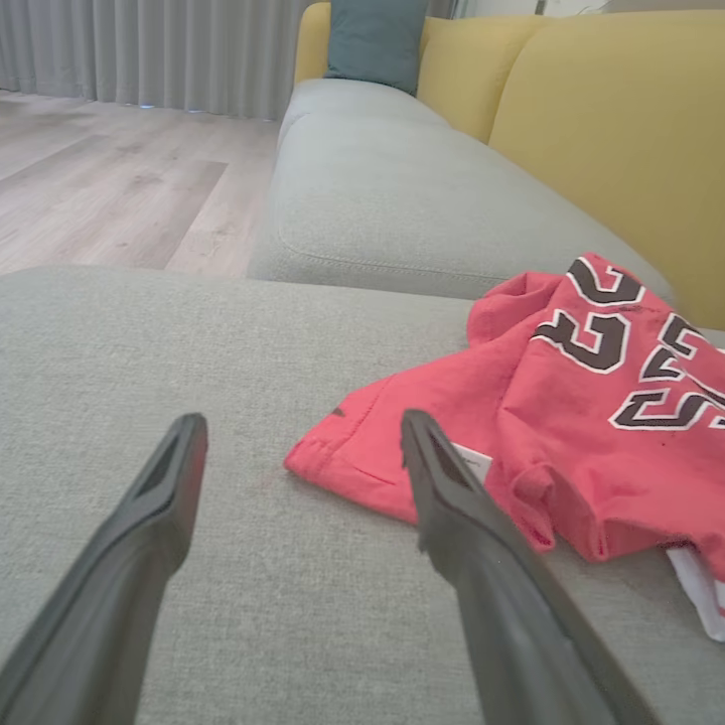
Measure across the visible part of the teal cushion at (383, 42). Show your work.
Real size ≈ 43.0 cm
Endpoints: (330, 35), (419, 47)
Size in pixels = √((419 − 330)² + (47 − 35)²) = 90 px
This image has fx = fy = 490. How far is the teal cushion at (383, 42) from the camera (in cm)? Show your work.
Depth = focal length × real size ÷ size in pixels = 490 × 43.0 ÷ 90 = 234.1 cm
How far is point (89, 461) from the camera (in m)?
0.228
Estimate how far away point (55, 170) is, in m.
1.860
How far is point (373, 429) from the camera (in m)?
0.245
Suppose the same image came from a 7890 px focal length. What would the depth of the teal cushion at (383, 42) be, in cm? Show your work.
Depth = focal length × real size ÷ size in pixels = 7890 × 43.0 ÷ 90 = 3769.7 cm
